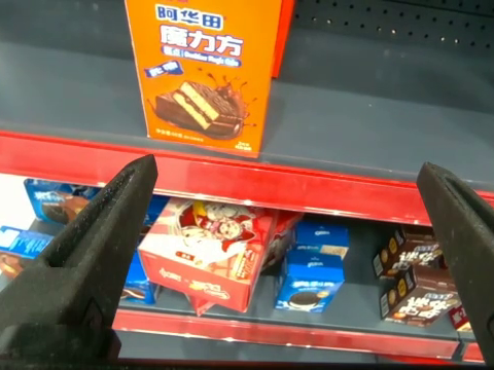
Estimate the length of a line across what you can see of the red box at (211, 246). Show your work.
Physical span ≈ 15.4 cm
Opposite edges: (153, 226), (261, 263)
Apparent span = √((261 − 153)² + (263 − 226)²) = 114 px
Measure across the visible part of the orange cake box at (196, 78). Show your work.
Physical span ≈ 9.9 cm
Opposite edges: (139, 78), (270, 78)
Apparent span = 270 − 139 = 131 px
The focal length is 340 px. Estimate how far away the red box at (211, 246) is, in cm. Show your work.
Depth = focal length × physical span / apparent span = 340 × 15.4 / 114 = 45.9 cm
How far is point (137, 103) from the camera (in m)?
0.326
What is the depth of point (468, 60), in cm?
48.4
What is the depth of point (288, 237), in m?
0.597
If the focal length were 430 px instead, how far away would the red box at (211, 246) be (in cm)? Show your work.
Depth = focal length × physical span / apparent span = 430 × 15.4 / 114 = 58.1 cm
